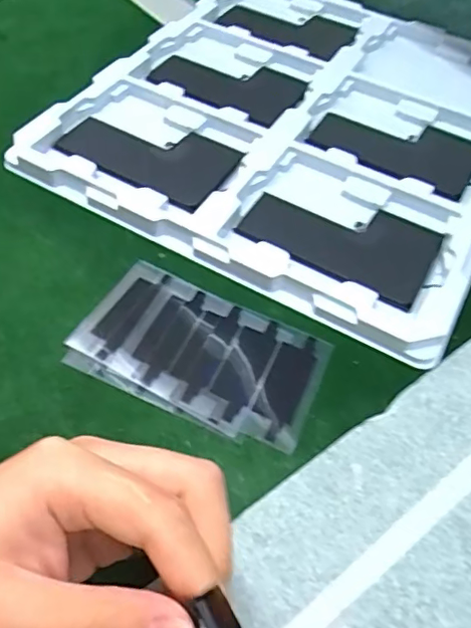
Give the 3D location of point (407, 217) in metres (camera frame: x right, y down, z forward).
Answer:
(0.104, -0.059, 0.345)

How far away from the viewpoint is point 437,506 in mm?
248

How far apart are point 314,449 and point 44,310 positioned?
150 mm

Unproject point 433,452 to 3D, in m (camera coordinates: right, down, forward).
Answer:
(0.090, 0.063, 0.263)

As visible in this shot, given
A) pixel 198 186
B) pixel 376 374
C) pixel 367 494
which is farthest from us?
pixel 198 186

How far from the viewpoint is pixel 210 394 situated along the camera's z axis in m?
0.266

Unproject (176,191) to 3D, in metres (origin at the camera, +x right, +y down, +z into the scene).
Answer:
(-0.036, -0.074, 0.338)

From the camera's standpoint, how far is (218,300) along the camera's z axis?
29.9 cm

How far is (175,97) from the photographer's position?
39.2cm

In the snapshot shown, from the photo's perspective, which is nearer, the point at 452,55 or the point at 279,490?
the point at 279,490

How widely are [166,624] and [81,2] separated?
0.505m

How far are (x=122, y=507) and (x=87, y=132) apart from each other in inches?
11.29

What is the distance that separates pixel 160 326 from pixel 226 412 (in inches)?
2.25

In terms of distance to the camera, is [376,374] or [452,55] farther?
[452,55]

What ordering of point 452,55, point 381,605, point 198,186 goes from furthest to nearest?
point 452,55 → point 198,186 → point 381,605

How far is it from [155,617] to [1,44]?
440 mm

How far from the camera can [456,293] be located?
0.303 metres

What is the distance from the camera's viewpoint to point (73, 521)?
0.160 m

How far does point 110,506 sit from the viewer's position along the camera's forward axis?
15.6 cm

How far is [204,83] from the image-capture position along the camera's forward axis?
0.406 m

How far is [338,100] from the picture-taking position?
41.2 centimetres

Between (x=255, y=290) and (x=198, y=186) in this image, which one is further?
(x=198, y=186)

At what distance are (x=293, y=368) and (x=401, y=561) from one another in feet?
0.311
